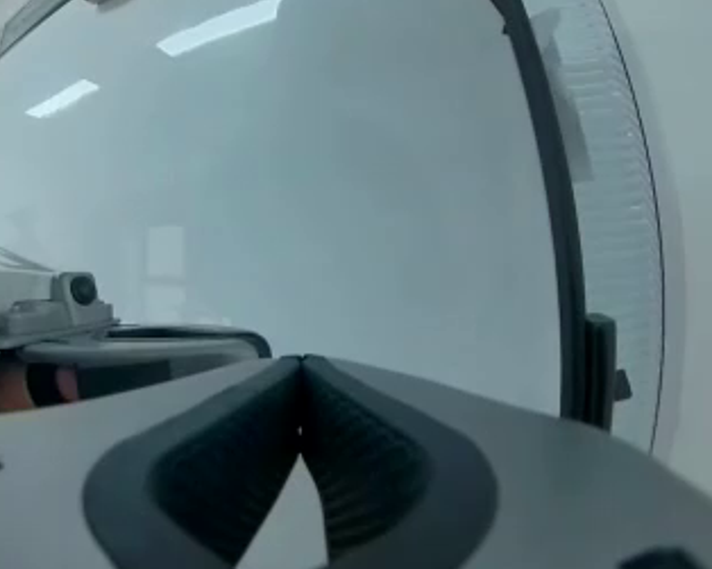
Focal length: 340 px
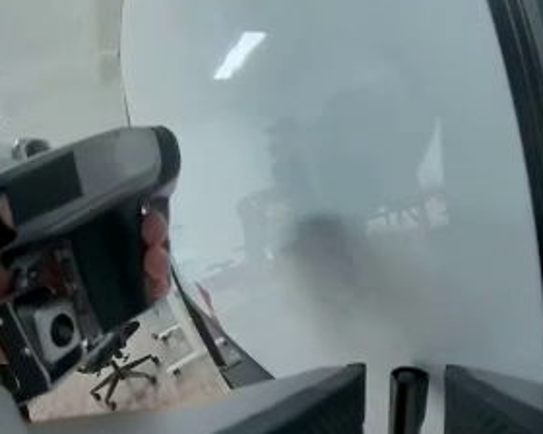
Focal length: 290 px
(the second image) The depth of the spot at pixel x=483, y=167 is 6.4 cm.
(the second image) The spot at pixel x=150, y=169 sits 12.6 cm from the camera.
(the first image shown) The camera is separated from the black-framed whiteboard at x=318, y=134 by 30.5 cm.
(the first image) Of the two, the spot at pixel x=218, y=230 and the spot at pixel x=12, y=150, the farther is the spot at pixel x=12, y=150.
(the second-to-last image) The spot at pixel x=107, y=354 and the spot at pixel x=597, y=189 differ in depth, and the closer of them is the spot at pixel x=107, y=354.
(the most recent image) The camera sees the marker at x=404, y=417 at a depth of 10.4 cm.
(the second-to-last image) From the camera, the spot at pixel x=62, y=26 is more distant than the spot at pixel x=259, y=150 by 5.5 cm.
